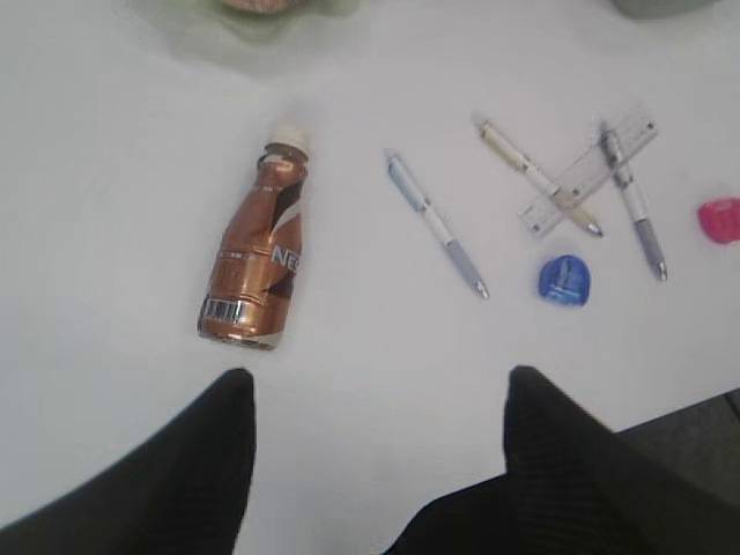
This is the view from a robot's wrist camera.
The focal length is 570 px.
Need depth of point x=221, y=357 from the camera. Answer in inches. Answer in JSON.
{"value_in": 16.4}
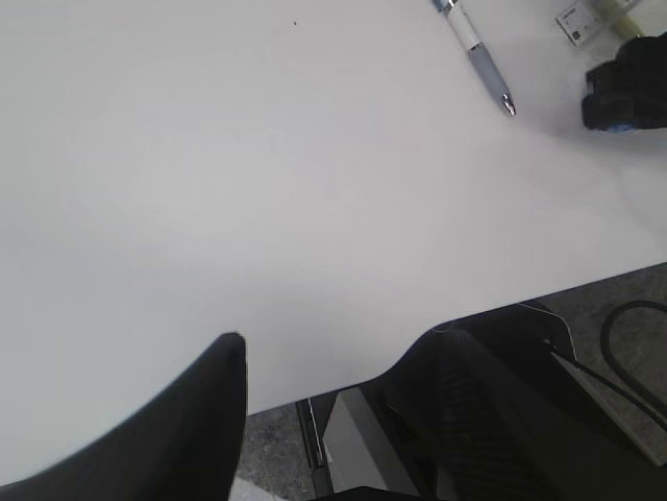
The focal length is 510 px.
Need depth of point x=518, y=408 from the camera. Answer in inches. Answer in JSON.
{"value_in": 3.3}
